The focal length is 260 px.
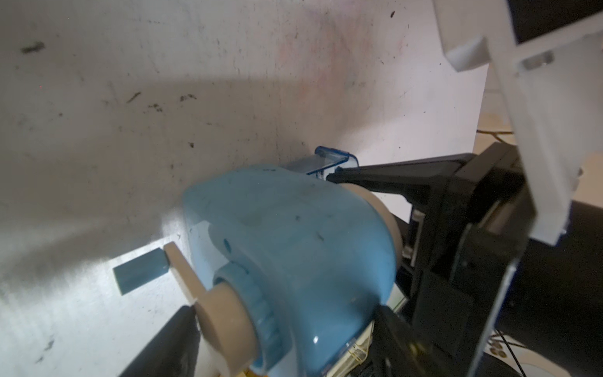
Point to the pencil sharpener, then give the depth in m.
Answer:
(288, 261), 0.077 m

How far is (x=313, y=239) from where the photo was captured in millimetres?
84

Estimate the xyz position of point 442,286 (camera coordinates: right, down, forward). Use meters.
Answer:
(0.057, 0.037, 0.113)

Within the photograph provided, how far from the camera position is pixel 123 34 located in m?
0.089

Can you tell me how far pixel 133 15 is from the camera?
8.9cm

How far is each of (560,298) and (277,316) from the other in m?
0.109

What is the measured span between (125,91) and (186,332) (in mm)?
84

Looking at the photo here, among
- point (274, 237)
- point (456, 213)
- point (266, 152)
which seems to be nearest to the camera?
point (274, 237)

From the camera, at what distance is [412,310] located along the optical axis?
13.1 centimetres

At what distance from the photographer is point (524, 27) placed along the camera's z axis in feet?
0.320

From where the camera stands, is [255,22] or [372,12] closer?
[255,22]

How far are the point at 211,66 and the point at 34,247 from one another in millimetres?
94

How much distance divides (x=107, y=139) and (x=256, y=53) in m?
0.078

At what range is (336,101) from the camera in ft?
0.598

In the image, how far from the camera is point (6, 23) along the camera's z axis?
0.069 meters

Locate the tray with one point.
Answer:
(311,163)

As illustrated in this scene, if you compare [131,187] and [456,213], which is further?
[456,213]

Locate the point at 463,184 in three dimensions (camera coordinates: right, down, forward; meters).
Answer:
(0.073, -0.002, 0.123)

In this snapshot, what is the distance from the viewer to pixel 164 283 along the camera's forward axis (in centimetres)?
12.8
